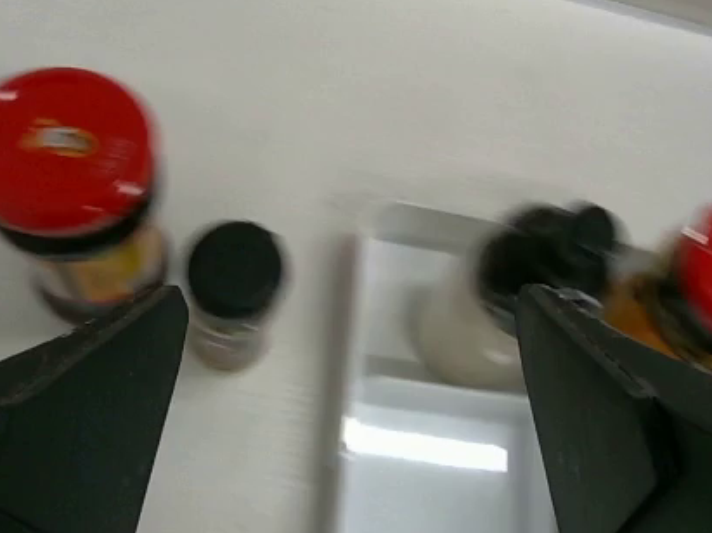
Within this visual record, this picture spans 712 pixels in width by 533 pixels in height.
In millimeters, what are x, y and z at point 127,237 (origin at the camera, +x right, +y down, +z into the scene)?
(-86, -11, 255)

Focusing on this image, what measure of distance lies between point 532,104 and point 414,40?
0.09m

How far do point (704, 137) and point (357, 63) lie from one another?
262 mm

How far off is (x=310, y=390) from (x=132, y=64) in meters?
0.23

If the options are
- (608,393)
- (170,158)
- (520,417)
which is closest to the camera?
(608,393)

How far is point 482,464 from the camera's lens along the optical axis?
0.36 metres

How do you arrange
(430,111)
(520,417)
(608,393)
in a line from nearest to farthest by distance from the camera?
(608,393)
(520,417)
(430,111)

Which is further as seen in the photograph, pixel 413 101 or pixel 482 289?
pixel 413 101

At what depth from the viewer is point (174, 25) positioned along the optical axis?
42.4 centimetres

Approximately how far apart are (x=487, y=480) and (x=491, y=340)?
93mm

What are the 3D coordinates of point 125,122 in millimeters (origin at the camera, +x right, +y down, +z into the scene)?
(-84, -53, 244)

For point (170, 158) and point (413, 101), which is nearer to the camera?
point (170, 158)

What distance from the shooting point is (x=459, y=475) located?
0.35 metres

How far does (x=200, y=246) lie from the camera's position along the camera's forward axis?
0.861 ft

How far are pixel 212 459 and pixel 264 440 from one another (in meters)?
0.03

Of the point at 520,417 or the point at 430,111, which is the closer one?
the point at 520,417

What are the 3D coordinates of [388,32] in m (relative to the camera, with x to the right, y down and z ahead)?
(0.023, -0.163, 0.459)

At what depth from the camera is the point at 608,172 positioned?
0.45 metres

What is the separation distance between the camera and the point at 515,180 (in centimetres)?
43.3

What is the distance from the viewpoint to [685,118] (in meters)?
0.49

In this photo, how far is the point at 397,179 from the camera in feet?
1.36

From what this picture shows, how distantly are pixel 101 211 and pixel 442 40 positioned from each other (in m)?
0.31

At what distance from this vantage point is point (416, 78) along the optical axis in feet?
1.47
